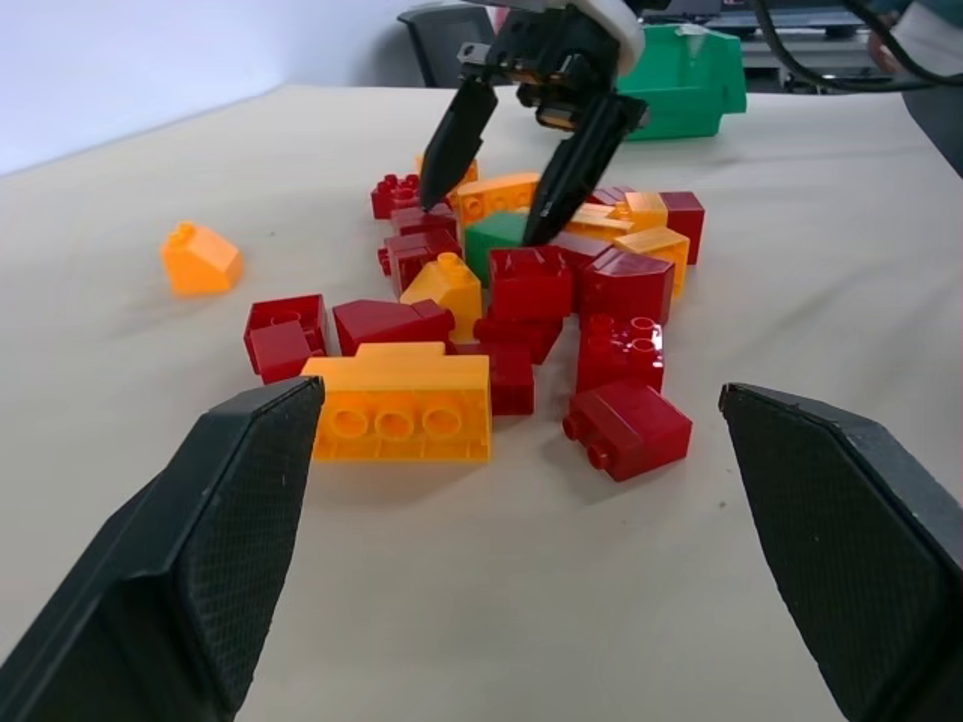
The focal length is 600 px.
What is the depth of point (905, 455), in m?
0.069
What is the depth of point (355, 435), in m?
0.173
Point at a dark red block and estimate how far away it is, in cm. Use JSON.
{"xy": [423, 327], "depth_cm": 19.9}
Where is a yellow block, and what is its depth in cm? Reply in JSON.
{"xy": [446, 282], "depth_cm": 22.6}
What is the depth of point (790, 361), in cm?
22.0
